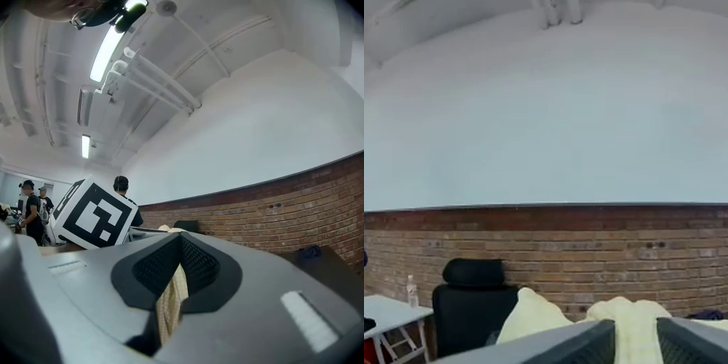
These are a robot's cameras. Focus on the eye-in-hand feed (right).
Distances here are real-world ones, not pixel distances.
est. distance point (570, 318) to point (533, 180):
807 mm.
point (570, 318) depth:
1016 mm.
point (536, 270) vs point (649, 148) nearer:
Point (649, 148).
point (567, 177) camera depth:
1102 mm.
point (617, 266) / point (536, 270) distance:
473 mm.
